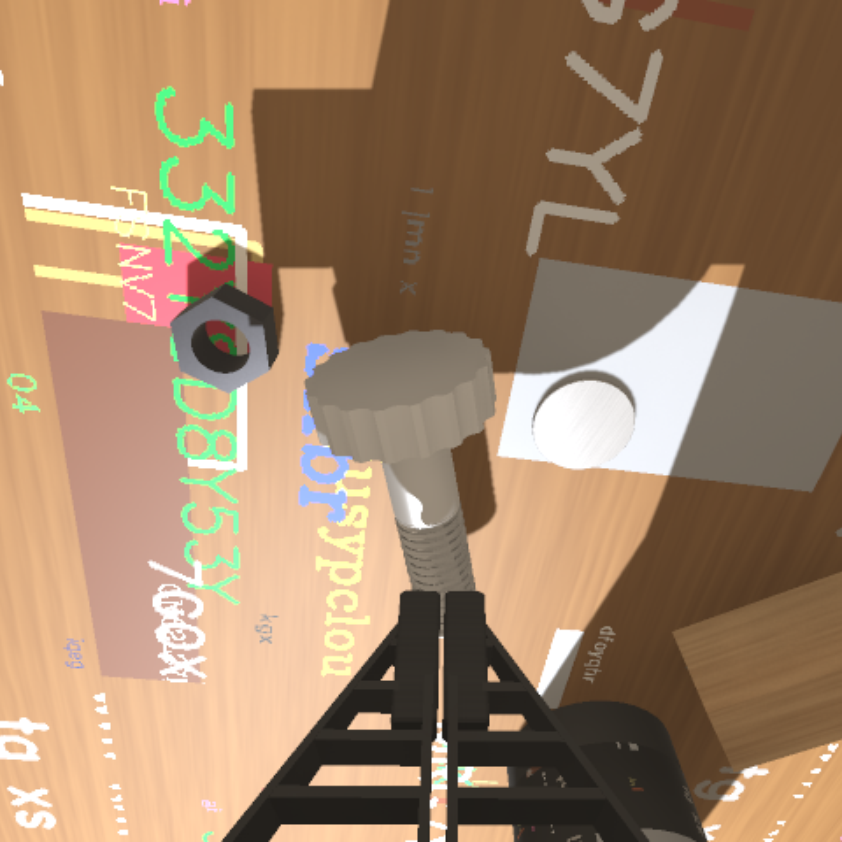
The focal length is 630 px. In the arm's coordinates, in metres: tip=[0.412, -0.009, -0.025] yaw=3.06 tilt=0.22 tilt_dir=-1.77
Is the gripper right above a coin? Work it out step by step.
Coin: at (583, 423)
Spot straight below the gripper: (441, 545)
Error right in the picture: about 0.035 m
Error up in the picture: about 0.020 m
Picture right, in the arm's axes = (cos(yaw), sin(yaw)) = (cos(3.06), sin(3.06)) = (-0.997, 0.082)
Picture up, in the arm's axes = (-sin(yaw), cos(yaw)) = (-0.082, -0.997)
Move = error right * picture right + error up * picture up = 0.035 * (-0.997, 0.082) + 0.020 * (-0.082, -0.997) = (-0.037, -0.017) m
New position = tip + move = (0.412, -0.009) + (-0.037, -0.017) = (0.375, -0.026) m
Distance to move = sqrt((-0.037)^2 + (-0.017)^2) = 0.041 m
Lined up (within 0.02 m)? 0.041 >= 0.02, so no
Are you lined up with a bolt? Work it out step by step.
Bolt: at (411, 418)
Spot straight below the gripper: (441, 545)
Error right in the picture: about -0.006 m
Error up in the picture: about 0.041 m
Picture right, in the arm's axes = (cos(yaw), sin(yaw)) = (cos(3.06), sin(3.06)) = (-0.997, 0.082)
Picture up, in the arm's axes = (-sin(yaw), cos(yaw)) = (-0.082, -0.997)
Move = error right * picture right + error up * picture up = -0.006 * (-0.997, 0.082) + 0.041 * (-0.082, -0.997) = (0.003, -0.041) m
New position = tip + move = (0.412, -0.009) + (0.003, -0.041) = (0.415, -0.050) m
Distance to move = sqrt(0.003^2 + (-0.041)^2) = 0.041 m
Lined up (within 0.02 m)? 0.041 >= 0.02, so no
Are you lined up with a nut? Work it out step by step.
Nut: at (213, 358)
Spot straight below the gripper: (441, 545)
Error right in the picture: about -0.051 m
Error up in the picture: about 0.038 m
Picture right, in the arm's axes = (cos(yaw), sin(yaw)) = (cos(3.06), sin(3.06)) = (-0.997, 0.082)
Picture up, in the arm's axes = (-sin(yaw), cos(yaw)) = (-0.082, -0.997)
Move = error right * picture right + error up * picture up = -0.051 * (-0.997, 0.082) + 0.038 * (-0.082, -0.997) = (0.048, -0.042) m
New position = tip + move = (0.412, -0.009) + (0.048, -0.042) = (0.460, -0.051) m
Distance to move = sqrt(0.048^2 + (-0.042)^2) = 0.064 m
Lined up (within 0.02 m)? 0.064 >= 0.02, so no
